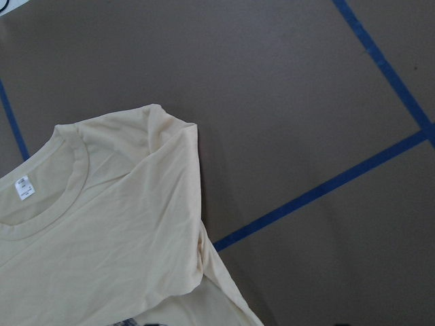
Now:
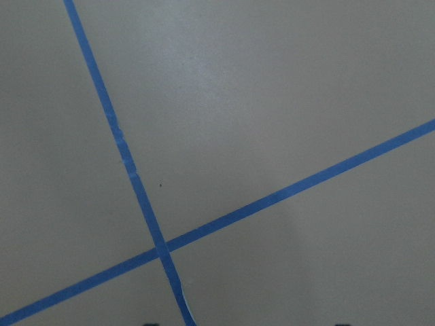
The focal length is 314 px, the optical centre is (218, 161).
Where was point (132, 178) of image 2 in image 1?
[378, 67]
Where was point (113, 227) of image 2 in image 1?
[367, 117]
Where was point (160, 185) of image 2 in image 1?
[413, 69]
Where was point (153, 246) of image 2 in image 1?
[417, 129]
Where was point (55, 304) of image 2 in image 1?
[322, 195]
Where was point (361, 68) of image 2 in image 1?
out of view
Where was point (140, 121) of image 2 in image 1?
[375, 10]
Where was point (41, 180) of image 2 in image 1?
[281, 84]
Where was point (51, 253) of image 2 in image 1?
[308, 150]
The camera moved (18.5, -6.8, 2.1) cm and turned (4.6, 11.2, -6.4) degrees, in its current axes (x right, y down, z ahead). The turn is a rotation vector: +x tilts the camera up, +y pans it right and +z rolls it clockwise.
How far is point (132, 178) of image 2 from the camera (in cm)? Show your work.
Match in image 1: (378, 67)
Lens distortion: small
Without the rotation = (378, 67) rotated by (-4.6, -11.2, 6.4) degrees = (312, 113)
Disparity in x = 312 - 132 = 180 px
Pixels from centre = 312 - 218 = 94 px
Depth = (focal length * move right - pixels from centre * move ahead) / disparity = (314 * 18.5 - 94 * 2.1) / 180 = (5809 - 197.4) / 180 = 5611.6 / 180 = 31.2 cm
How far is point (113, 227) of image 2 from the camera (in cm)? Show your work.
Match in image 1: (367, 117)
Lens distortion: small
Without the rotation = (367, 117) rotated by (-4.6, -11.2, 6.4) degrees = (299, 157)
Disparity in x = 299 - 113 = 186 px
Pixels from centre = 299 - 218 = 81 px
Depth = (focal length * move right - pixels from centre * move ahead) / disparity = (314 * 18.5 - 81 * 2.1) / 186 = (5809 - 170.1) / 186 = 5638.9 / 186 = 30.3 cm
